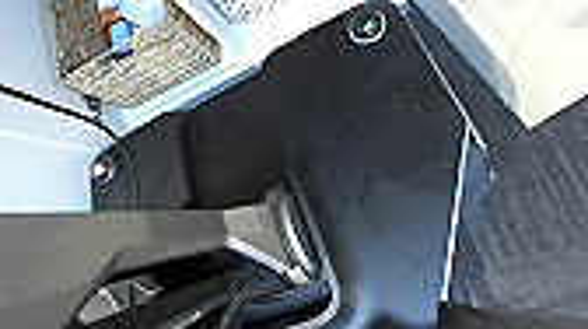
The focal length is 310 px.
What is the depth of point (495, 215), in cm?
59.9
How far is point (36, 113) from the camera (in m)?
0.634
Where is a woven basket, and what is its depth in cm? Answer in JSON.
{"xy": [173, 50], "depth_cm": 67.1}
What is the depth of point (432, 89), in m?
0.408
